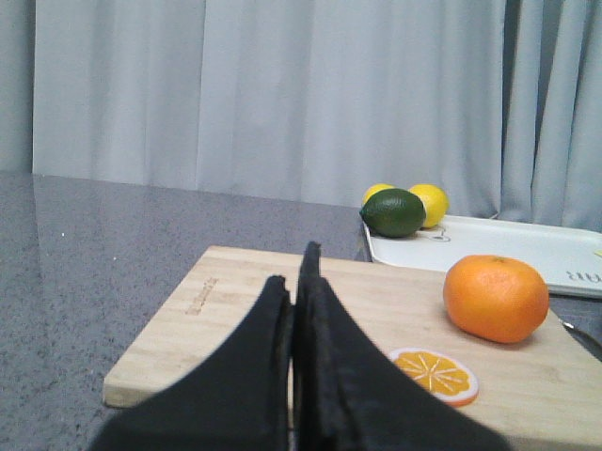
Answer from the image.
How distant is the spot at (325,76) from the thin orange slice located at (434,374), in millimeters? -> 567
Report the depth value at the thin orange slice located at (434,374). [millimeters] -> 291
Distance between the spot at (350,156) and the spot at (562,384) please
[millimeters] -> 534
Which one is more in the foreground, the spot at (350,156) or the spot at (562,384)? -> spot at (562,384)
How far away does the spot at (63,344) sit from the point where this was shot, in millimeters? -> 322
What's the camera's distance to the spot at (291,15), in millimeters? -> 741
